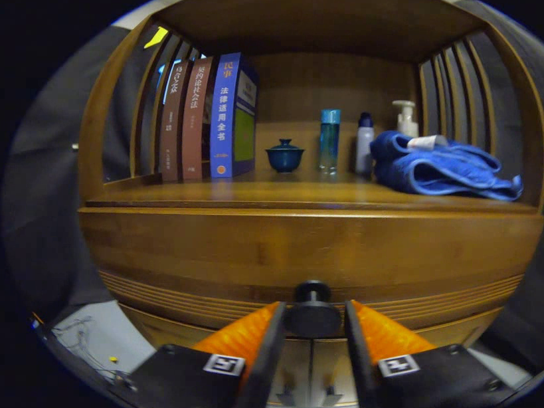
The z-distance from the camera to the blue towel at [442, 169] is 15.5 centimetres.
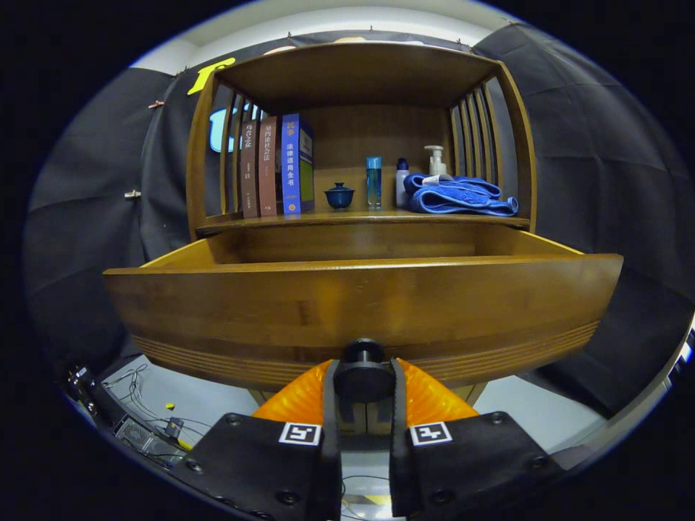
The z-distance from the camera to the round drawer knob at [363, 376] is 10.7 centimetres.
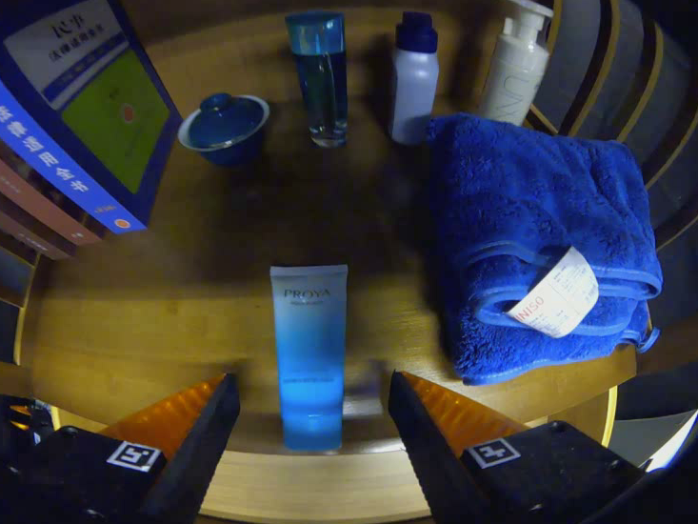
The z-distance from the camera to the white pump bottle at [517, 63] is 15.1 centimetres.
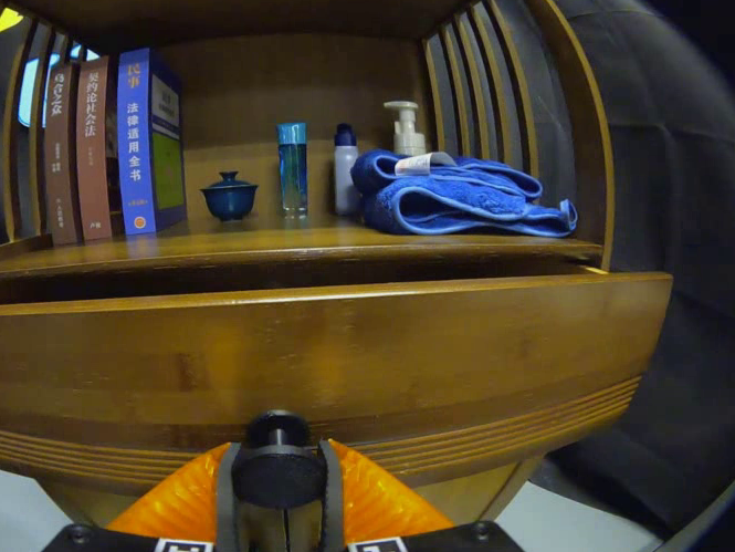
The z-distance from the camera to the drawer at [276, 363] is 12.9 centimetres.
